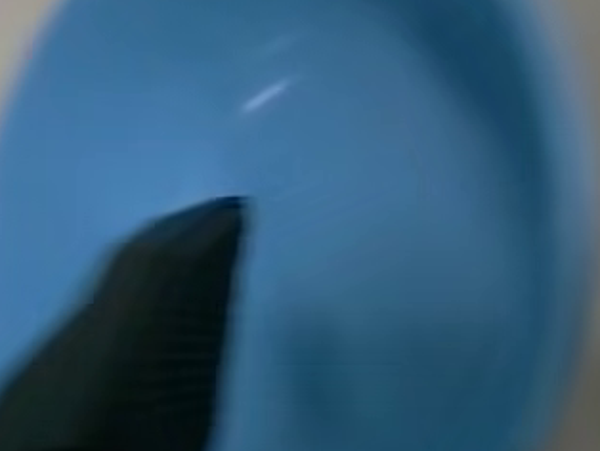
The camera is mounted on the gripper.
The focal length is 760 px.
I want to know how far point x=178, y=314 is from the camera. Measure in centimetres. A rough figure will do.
8 cm
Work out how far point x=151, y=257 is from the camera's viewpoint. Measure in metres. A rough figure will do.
0.08 m
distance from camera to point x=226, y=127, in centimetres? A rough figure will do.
18 cm
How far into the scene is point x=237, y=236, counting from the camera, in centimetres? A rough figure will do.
10 cm
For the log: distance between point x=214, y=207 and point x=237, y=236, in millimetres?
5 mm
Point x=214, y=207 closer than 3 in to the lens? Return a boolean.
false
